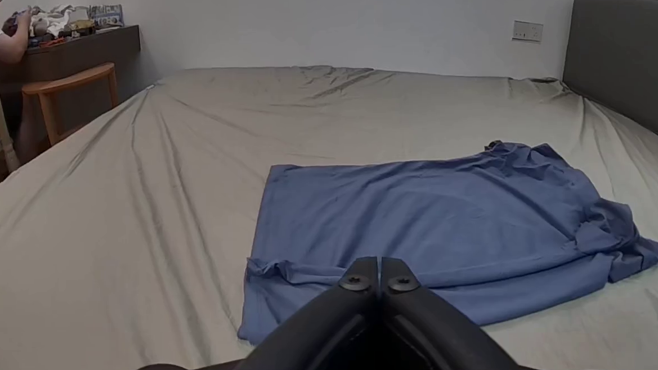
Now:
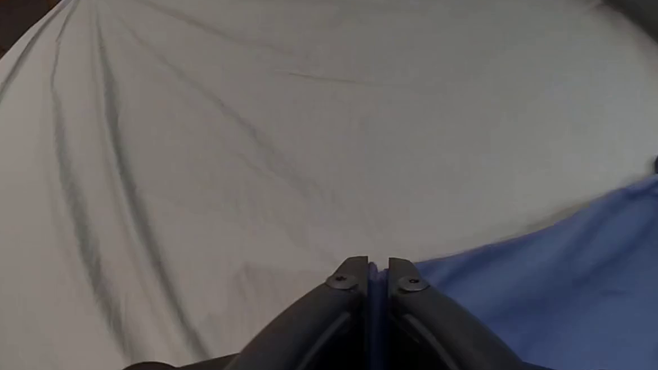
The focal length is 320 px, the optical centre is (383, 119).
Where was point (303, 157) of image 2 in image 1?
[290, 189]
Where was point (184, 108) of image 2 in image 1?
[225, 166]
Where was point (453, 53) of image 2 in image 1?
[402, 141]
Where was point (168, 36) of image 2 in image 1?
[214, 130]
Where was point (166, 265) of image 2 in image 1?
[204, 228]
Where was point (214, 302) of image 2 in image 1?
[227, 243]
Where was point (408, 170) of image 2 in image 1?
[350, 197]
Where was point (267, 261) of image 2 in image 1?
[260, 229]
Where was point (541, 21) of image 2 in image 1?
[488, 115]
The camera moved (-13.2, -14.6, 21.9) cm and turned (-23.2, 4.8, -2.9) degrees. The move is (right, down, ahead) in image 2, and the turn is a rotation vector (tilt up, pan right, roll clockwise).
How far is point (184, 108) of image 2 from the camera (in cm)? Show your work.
Match in image 1: (225, 166)
Lens distortion: too large to triangulate
Estimated depth ≈ 34.0 cm
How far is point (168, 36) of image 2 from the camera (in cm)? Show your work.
Match in image 1: (214, 130)
Lens distortion: too large to triangulate
Estimated depth ≈ 44.3 cm
